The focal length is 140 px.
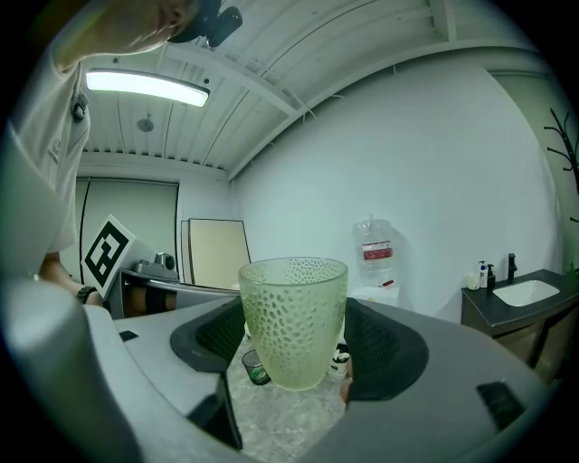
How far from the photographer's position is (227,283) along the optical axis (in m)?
1.743

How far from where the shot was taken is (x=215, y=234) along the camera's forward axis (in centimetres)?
189.9

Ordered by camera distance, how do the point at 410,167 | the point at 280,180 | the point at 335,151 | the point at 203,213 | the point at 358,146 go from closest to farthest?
the point at 410,167, the point at 358,146, the point at 335,151, the point at 280,180, the point at 203,213

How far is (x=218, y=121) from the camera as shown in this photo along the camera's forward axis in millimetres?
1406

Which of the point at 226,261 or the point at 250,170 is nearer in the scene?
the point at 226,261

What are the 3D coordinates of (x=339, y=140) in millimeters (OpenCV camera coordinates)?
(477, -873, 1148)

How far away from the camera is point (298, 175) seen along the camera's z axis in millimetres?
1492

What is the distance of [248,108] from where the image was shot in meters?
1.320

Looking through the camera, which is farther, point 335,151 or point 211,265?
point 211,265

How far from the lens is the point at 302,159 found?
144.9 cm

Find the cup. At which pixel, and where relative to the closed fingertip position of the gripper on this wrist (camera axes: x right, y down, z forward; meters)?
[291, 308], offset (0.008, -0.016, -0.047)

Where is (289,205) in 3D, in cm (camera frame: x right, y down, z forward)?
(-1.7, -28.8, 157.6)

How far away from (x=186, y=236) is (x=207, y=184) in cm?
105.6

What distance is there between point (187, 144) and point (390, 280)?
9.561 feet

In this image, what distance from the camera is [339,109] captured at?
1122 mm

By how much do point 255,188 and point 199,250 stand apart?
1.234 meters

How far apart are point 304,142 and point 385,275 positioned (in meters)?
1.547

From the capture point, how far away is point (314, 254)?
133.5 cm
